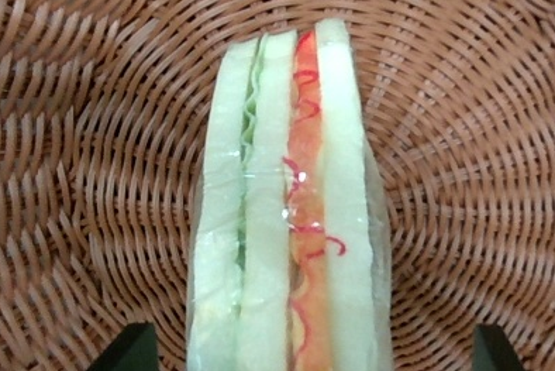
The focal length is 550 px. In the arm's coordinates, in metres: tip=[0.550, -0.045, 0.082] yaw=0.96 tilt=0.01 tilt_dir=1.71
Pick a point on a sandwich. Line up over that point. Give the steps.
Sandwich: pixel (286, 264)
Going straight down, the gripper lands at: (319, 334)
Gap right in the image ≈ -0.007 m
Gap up in the image ≈ 0.028 m
Image right, in the arm's axes = (cos(yaw), sin(yaw)) = (cos(0.96), sin(0.96)) = (0.574, 0.819)
Image up, in the arm's axes = (-sin(yaw), cos(yaw)) = (-0.819, 0.574)
Move = gap right * image right + gap up * image up = -0.007 * (0.574, 0.819) + 0.028 * (-0.819, 0.574) = (-0.027, 0.010) m
Goal = tip + move = (0.550, -0.045) + (-0.027, 0.010) = (0.523, -0.035) m
Distance to move = sqrt((-0.027)^2 + 0.010^2) = 0.029 m
Lined up already (within 0.02 m)? 0.029 >= 0.02, so no
